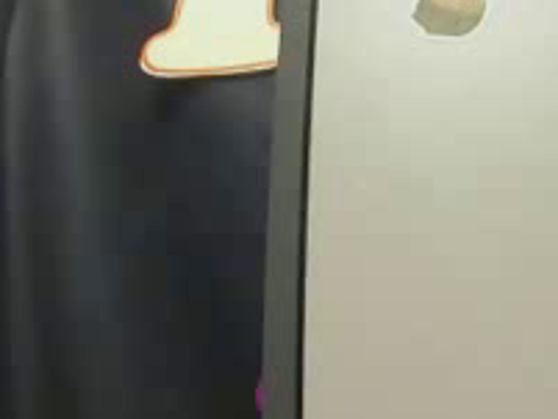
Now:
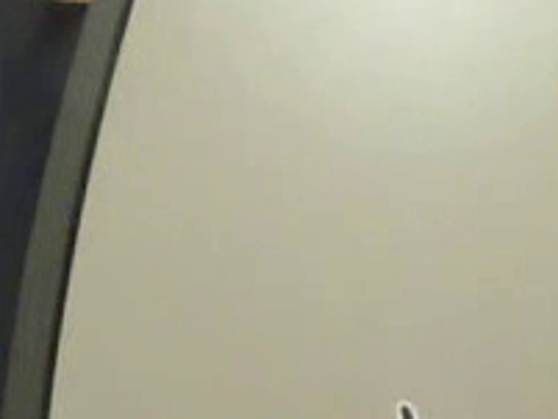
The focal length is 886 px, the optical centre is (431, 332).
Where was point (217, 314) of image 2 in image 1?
[436, 347]
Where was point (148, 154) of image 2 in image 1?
[353, 218]
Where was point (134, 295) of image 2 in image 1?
[362, 338]
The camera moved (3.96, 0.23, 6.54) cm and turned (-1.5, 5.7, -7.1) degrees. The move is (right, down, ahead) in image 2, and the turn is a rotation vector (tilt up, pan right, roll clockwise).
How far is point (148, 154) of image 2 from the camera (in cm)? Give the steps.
Match in image 1: (353, 218)
Lens distortion: too large to triangulate
Depth ≈ 30.2 cm
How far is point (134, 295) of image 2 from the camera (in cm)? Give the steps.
Match in image 1: (362, 338)
Lens distortion: too large to triangulate
Depth ≈ 29.8 cm
